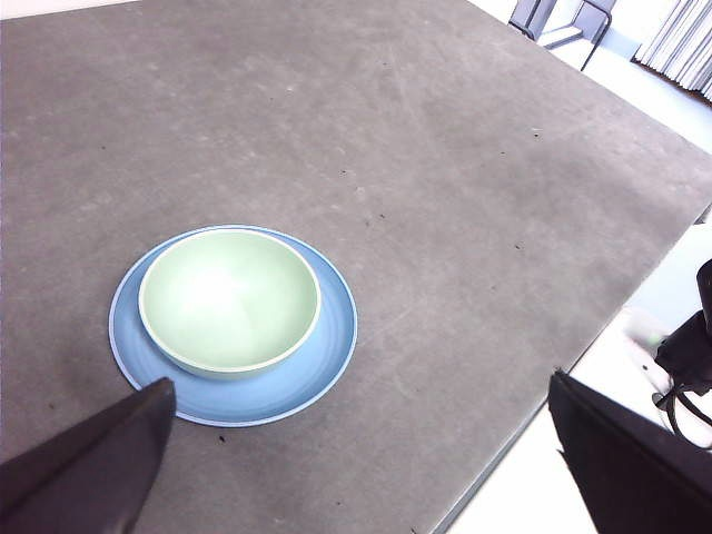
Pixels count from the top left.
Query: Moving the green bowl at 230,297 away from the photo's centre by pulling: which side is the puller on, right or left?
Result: left
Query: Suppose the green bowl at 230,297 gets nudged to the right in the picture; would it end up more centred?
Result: yes
